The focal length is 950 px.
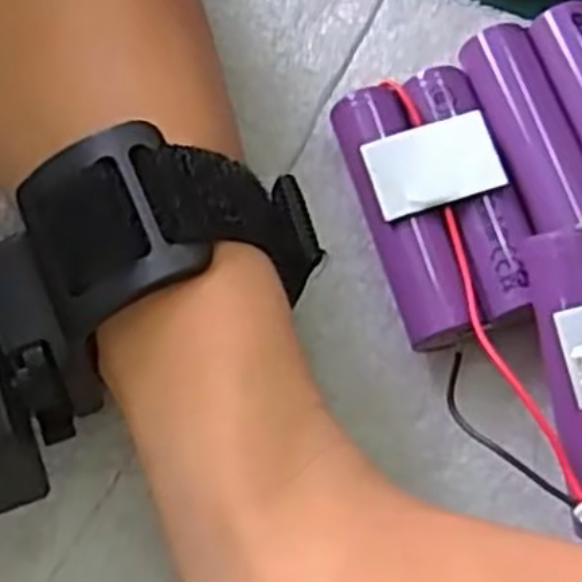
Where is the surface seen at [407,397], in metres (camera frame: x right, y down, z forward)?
(0.028, 0.025, 0.228)

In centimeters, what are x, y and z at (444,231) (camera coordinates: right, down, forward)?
(3.6, -1.4, 22.3)

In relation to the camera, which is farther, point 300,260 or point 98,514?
point 98,514

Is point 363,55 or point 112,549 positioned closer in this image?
point 112,549

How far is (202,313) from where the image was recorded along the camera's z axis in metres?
0.177

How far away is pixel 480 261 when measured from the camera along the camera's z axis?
0.219 metres

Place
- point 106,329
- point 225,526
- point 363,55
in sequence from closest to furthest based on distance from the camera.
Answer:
1. point 225,526
2. point 106,329
3. point 363,55

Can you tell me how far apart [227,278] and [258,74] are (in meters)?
0.095

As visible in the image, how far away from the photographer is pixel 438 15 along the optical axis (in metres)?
0.262

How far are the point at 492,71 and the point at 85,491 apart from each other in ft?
0.464

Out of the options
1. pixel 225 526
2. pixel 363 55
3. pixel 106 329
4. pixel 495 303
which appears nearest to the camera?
pixel 225 526

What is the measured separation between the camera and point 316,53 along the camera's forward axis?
25.7 cm

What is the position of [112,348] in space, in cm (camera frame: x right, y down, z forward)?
(-3.4, 1.1, 18.5)

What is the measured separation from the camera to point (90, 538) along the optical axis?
0.732ft

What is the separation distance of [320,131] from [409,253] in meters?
0.048

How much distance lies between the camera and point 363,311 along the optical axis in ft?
0.768

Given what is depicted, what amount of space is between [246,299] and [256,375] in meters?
0.017

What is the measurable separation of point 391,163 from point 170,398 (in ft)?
0.275

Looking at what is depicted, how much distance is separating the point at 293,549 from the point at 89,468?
0.090 meters

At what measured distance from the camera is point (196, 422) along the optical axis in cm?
17.0

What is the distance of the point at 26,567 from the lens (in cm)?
22.3

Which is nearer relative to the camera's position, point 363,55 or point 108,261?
point 108,261

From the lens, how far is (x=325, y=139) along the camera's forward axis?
0.817ft
